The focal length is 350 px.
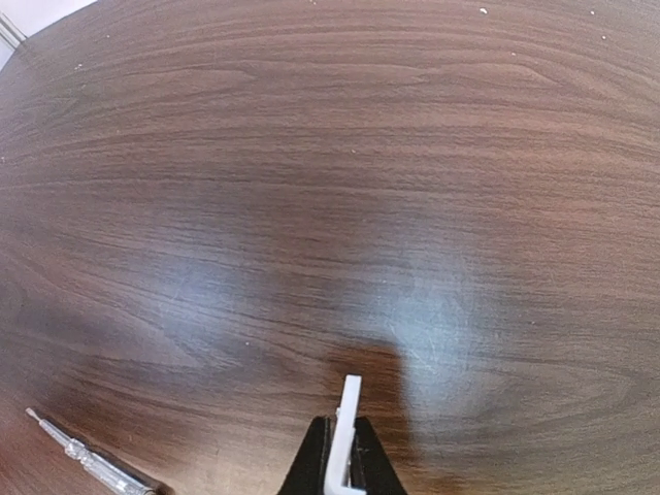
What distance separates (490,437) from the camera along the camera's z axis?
13.0 centimetres

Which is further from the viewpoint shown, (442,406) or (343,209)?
(343,209)

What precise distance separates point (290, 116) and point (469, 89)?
112 millimetres

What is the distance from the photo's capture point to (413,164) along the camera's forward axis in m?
0.179

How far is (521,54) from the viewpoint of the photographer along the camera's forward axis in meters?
0.195

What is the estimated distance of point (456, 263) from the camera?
159 millimetres

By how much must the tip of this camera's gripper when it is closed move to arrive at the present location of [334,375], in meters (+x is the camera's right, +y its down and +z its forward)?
(-0.002, 0.005, 0.059)

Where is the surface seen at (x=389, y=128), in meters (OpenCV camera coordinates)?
(0.031, -0.066, 0.188)

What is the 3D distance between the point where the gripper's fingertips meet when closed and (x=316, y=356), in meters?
0.064

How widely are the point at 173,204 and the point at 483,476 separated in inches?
8.70

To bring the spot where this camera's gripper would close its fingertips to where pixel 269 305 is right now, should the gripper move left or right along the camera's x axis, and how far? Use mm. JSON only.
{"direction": "left", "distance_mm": 33}

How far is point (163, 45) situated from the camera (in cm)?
25.9

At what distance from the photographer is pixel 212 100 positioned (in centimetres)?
21.9

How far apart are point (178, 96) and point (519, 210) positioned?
24.0cm

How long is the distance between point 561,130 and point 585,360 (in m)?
0.132

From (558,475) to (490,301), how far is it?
9.6 cm

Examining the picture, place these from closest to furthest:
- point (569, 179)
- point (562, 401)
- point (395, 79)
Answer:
point (562, 401) < point (569, 179) < point (395, 79)

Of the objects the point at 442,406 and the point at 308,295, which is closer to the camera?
the point at 442,406

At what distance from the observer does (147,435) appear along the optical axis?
0.502ft

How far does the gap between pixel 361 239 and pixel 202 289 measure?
8.7 centimetres

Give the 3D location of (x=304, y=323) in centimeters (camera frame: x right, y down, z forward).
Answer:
(-1.4, 3.7, 16.1)

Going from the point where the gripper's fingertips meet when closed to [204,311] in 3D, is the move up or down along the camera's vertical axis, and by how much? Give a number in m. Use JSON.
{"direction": "up", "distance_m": 0.020}

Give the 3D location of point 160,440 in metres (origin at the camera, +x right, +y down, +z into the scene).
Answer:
(-0.094, 0.105, 0.151)

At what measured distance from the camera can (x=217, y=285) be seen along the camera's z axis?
0.174m

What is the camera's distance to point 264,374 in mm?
156

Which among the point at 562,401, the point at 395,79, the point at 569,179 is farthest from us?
the point at 395,79

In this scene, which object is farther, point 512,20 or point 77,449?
point 512,20
